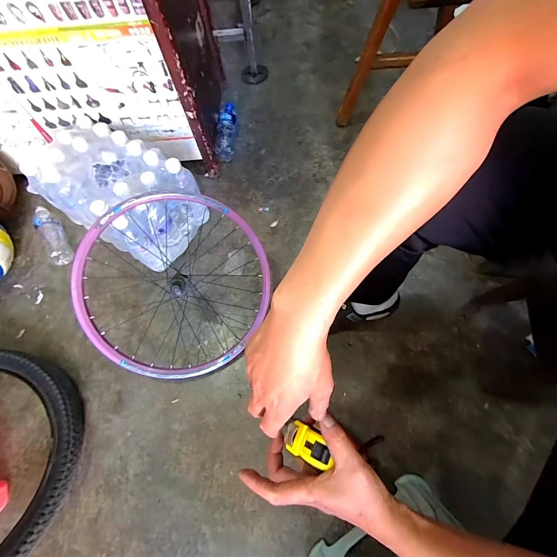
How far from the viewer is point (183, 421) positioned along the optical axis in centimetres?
65.7

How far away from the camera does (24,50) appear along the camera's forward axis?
0.631 m

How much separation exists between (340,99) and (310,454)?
1.101 metres

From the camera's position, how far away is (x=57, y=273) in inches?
32.16

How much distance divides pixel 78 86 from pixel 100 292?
20.01 inches

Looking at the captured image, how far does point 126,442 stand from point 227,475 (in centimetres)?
24.0

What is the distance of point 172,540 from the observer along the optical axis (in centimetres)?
57.9

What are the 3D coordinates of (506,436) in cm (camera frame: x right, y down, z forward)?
(47.6, 32.8, 60.5)

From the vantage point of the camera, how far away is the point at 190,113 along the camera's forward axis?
0.715 meters

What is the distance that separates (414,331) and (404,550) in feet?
1.579

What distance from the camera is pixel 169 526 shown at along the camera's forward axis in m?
0.589

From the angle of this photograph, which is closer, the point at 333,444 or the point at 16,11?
the point at 333,444

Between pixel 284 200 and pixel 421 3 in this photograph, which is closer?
pixel 421 3

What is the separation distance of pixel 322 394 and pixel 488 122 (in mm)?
259

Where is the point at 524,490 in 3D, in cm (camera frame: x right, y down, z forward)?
(46.9, 40.5, 55.4)

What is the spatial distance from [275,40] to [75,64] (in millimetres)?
877

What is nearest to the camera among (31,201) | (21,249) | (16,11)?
(16,11)

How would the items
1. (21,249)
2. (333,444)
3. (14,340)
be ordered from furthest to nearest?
(21,249) → (14,340) → (333,444)

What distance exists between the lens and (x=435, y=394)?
0.648m

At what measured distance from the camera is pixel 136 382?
69.2cm

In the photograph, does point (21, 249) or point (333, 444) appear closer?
point (333, 444)

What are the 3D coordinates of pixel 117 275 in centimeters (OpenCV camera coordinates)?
(-44.4, -1.0, 80.1)

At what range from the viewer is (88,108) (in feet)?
2.478
